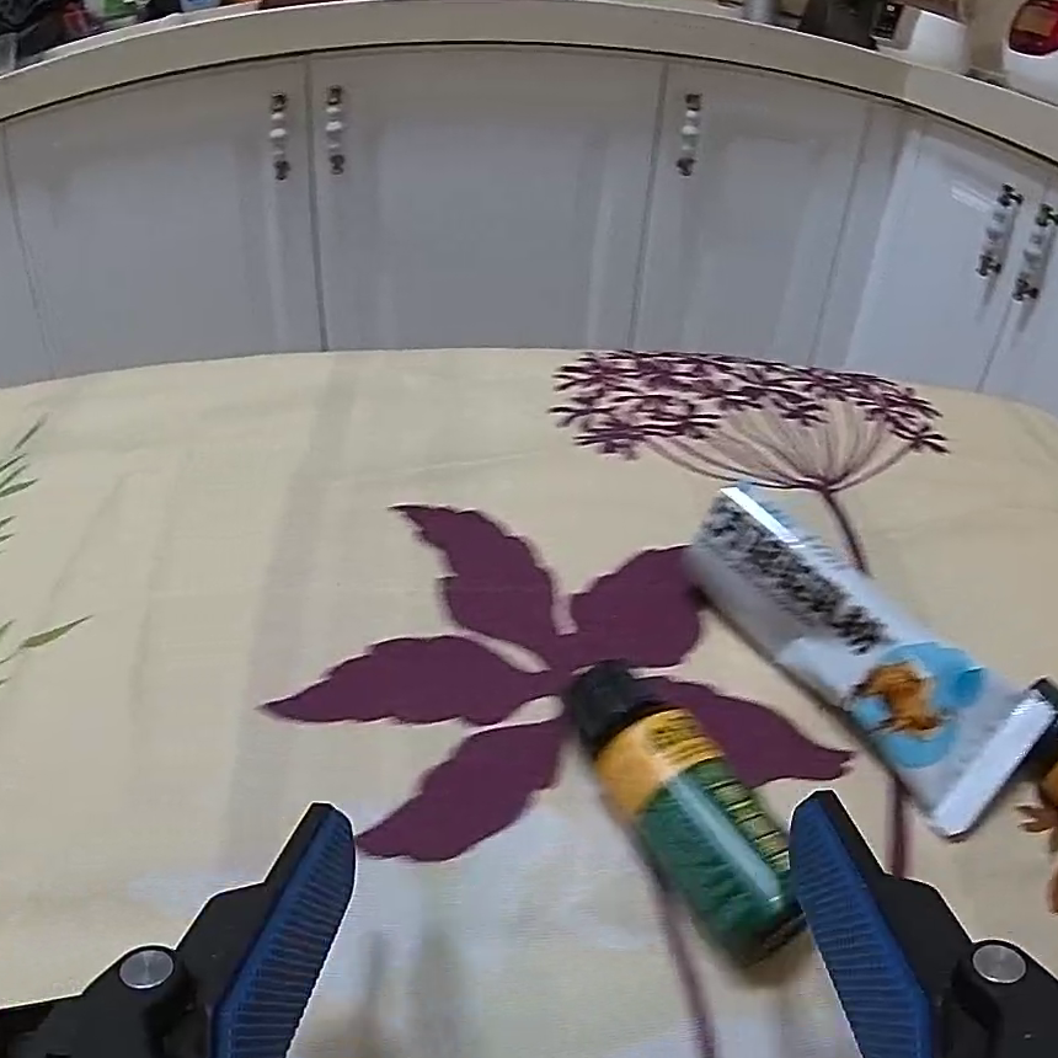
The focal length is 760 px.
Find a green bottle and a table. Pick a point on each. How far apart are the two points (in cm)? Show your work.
Green bottle: at (688, 826), depth ~ 13.7 cm
Table: at (69, 586), depth ~ 19.2 cm
Offset across the image ~ 18.1 cm
Depth offset = 19.2 - 13.7 = 5.5 cm
Total distance = sqrt(offset across the image**2 + depth offset**2) = sqrt(18.1**2 + 5.5**2) = 18.9 cm
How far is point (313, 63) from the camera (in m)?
0.676
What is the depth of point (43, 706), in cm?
16.2
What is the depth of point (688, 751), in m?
0.146
